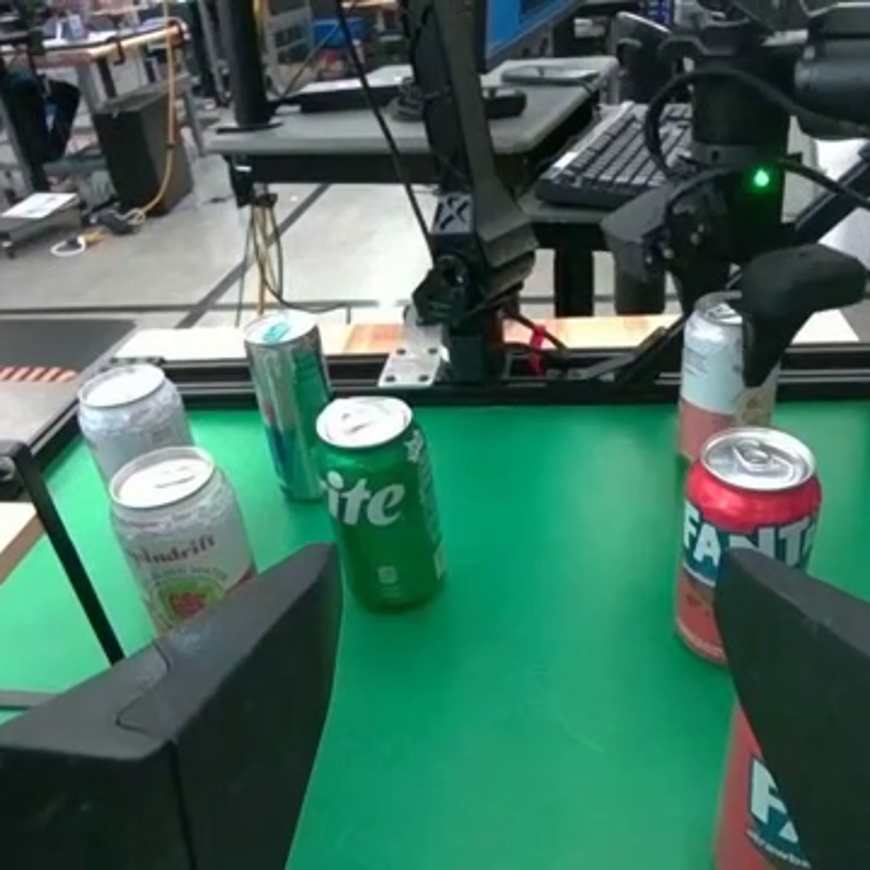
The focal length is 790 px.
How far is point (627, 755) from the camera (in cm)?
39.3
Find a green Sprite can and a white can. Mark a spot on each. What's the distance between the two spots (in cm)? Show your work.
Green Sprite can: pixel (373, 457), depth ≈ 43.0 cm
White can: pixel (180, 530), depth ≈ 40.5 cm
Offset in the image plane ≈ 10.5 cm
Depth offset = 43.0 - 40.5 = 2.5 cm
Distance = √(offset in the image plane² + depth offset²) = √(10.5² + 2.5²) = 10.8 cm
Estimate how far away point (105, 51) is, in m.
4.084
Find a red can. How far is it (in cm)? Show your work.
Position in the image: (755, 494)
Edges: (683, 538), (808, 551)
Apparent span = √((808 - 683)² + (551 - 538)²) = 126 px
Physical span ≈ 6.0 cm
Distance from the camera = focal length · physical span / apparent span = 790 · 6.0 / 126 = 37.6 cm
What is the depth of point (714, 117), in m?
0.453
